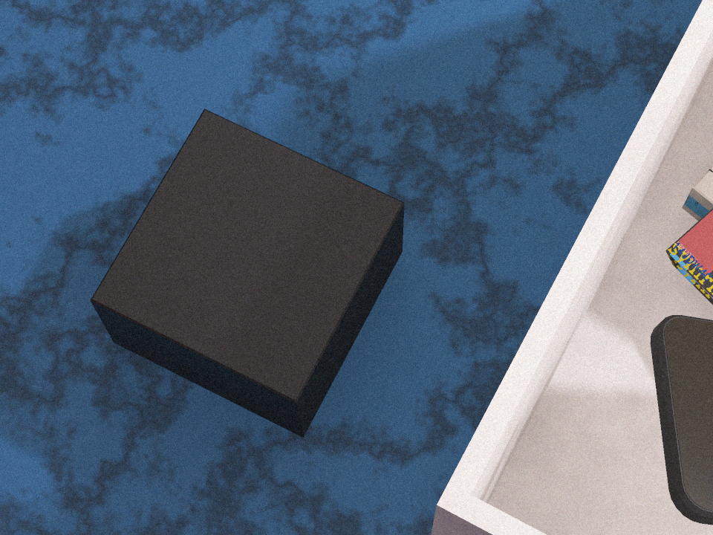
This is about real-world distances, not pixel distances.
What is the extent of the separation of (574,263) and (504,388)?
0.048 metres

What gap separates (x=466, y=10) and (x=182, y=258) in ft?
0.698

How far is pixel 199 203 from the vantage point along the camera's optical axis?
677mm

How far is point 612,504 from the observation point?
0.693m

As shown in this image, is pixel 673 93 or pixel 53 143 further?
pixel 53 143

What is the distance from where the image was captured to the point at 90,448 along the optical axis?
70.8 cm

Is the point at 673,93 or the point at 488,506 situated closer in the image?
the point at 488,506

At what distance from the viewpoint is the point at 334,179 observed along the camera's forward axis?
0.680 metres

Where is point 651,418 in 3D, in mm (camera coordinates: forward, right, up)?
(706, 135, -69)

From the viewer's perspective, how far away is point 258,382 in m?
0.650

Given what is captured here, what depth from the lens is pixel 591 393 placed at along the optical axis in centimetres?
71.0

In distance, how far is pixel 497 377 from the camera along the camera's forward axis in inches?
28.21

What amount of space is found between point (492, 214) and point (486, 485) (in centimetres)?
20.7

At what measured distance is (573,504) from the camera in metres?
0.693

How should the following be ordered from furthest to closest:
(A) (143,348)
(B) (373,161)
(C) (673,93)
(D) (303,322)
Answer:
1. (B) (373,161)
2. (A) (143,348)
3. (D) (303,322)
4. (C) (673,93)

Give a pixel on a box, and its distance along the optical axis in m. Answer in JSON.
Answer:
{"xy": [252, 271], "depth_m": 0.666}

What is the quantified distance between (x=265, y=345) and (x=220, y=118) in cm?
10.8

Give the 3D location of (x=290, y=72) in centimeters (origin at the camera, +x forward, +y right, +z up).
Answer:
(77.0, -3.3, 9.7)
